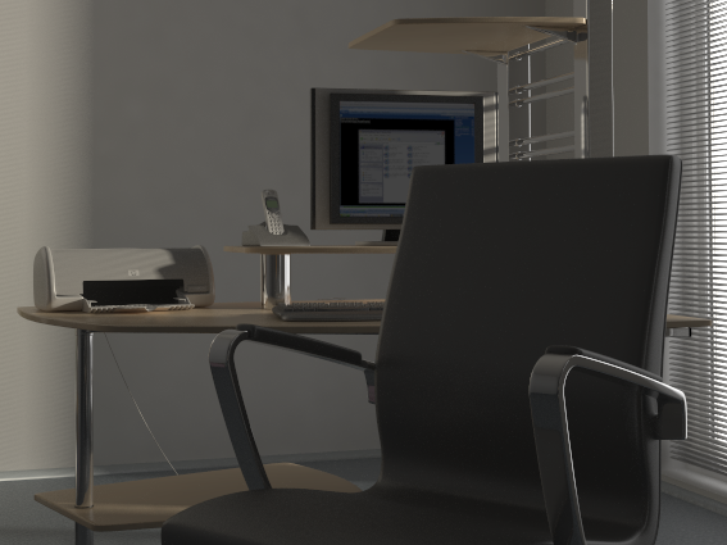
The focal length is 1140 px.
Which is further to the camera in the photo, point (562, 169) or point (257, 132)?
point (257, 132)

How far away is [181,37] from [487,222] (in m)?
2.83

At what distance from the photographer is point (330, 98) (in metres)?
2.98

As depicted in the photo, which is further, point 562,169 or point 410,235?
point 410,235

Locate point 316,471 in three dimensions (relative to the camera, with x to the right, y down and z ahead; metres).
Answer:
(-0.13, 0.54, 3.11)

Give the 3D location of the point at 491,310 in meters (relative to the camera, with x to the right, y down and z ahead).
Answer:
(0.21, 0.06, 1.84)

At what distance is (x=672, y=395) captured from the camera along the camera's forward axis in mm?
1629

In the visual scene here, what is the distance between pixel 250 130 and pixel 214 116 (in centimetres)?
16

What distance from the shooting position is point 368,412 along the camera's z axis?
4738 millimetres

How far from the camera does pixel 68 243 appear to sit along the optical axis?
4.33 m

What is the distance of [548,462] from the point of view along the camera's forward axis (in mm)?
1399

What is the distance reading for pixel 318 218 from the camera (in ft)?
9.81

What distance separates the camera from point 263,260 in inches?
113

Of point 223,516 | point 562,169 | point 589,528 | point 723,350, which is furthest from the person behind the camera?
point 723,350

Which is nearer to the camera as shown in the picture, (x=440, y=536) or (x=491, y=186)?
(x=440, y=536)

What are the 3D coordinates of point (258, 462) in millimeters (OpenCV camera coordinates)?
(-159, 286, 1733)

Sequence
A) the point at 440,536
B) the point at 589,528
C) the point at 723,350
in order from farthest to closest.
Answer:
the point at 723,350 > the point at 589,528 > the point at 440,536

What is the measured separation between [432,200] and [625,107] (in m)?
2.57

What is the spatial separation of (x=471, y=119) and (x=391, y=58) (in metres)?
1.73

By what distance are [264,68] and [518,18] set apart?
1.86m

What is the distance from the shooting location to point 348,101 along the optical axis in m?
2.99

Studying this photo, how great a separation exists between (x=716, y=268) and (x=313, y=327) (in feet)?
7.34

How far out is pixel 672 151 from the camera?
423 cm
